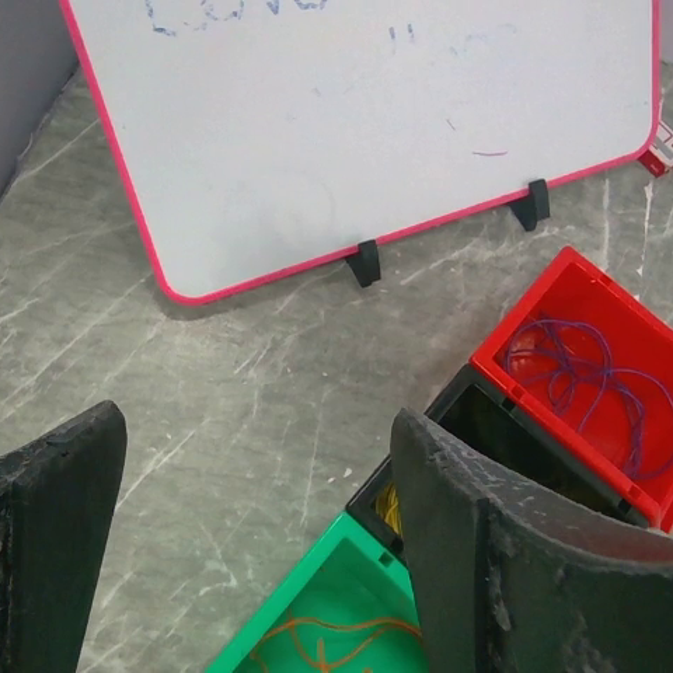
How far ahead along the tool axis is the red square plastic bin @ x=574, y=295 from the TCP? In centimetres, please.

21.5 cm more.

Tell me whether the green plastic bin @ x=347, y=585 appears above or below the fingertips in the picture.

In the picture, the green plastic bin @ x=347, y=585 is below the fingertips.

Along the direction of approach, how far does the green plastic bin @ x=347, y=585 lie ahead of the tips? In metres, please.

It's 0.044 m.

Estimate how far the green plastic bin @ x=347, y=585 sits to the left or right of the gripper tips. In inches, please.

About 1.9 in right, I think.

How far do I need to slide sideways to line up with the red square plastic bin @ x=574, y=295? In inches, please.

Looks like 8.3 in right.

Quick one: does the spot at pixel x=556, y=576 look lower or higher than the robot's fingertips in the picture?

In the picture, the spot at pixel x=556, y=576 appears lower than the robot's fingertips.

